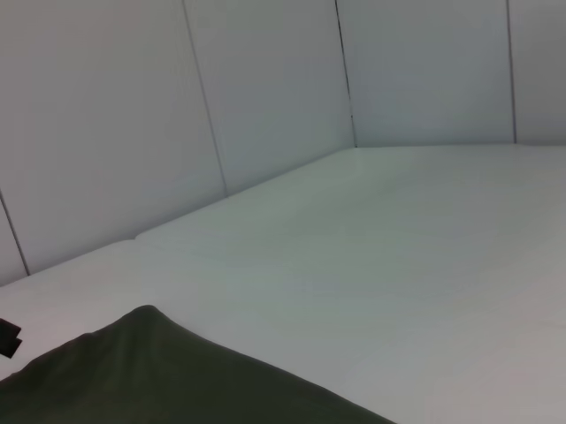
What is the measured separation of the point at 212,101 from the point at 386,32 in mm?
385

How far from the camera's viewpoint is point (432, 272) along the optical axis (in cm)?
54.6

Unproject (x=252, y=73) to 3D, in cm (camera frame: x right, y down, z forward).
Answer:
(-7.0, -27.5, 104.9)

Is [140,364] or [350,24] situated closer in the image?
[140,364]

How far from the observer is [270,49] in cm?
106.8

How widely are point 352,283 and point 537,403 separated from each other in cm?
23.9

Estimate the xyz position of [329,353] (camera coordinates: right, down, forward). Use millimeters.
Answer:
(33, 113, 434)

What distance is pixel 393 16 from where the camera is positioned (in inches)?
42.03

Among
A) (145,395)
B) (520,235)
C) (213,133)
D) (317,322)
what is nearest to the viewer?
(145,395)

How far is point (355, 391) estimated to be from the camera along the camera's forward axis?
1.245 ft

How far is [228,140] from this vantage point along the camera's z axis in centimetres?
103.0

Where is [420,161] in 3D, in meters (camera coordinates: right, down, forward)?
(0.247, -0.099, 1.001)

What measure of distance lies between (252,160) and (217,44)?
229 mm

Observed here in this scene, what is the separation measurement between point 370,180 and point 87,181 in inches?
18.66

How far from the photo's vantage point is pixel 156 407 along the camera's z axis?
0.404 m

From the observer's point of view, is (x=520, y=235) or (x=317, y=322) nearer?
(x=317, y=322)

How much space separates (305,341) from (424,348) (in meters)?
0.100

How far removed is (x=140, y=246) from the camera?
0.832 metres

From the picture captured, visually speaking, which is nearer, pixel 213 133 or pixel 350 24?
pixel 213 133

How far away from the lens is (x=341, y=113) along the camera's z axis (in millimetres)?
1227

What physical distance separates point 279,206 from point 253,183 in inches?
7.71

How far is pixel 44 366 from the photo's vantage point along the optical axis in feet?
1.651

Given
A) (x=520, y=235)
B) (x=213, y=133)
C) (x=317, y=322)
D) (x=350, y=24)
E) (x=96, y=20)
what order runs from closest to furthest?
(x=317, y=322)
(x=520, y=235)
(x=96, y=20)
(x=213, y=133)
(x=350, y=24)
